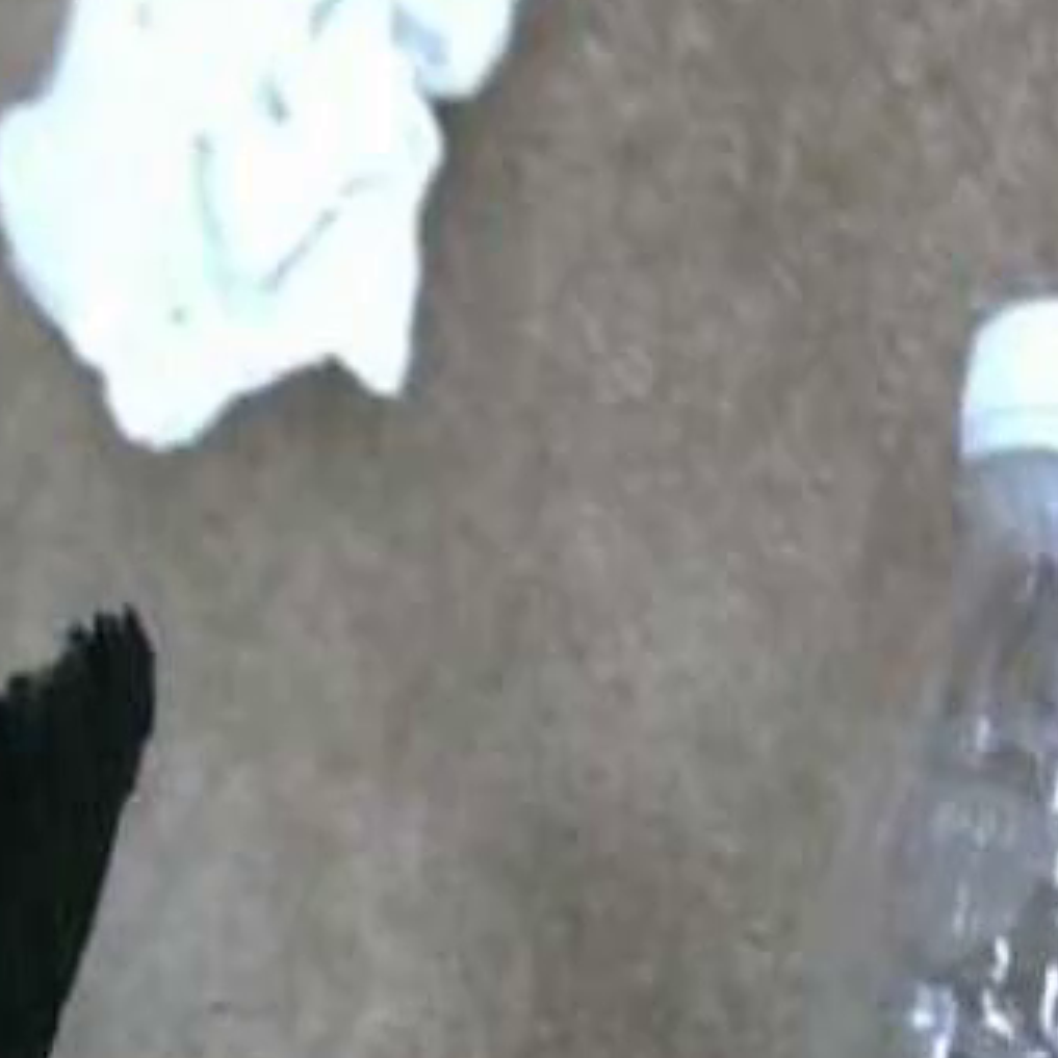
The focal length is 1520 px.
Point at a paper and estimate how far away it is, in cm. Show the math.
Location: (244, 148)
Edge pixels: (56, 35), (508, 42)
Apparent size = √((508 - 56)² + (42 - 35)²) = 452 px
Real size ≈ 8.3 cm
Distance = focal length · real size / apparent size = 1520 · 8.3 / 452 = 27.9 cm
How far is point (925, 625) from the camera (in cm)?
24.4
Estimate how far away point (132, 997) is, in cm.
26.2
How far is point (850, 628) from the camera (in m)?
0.246
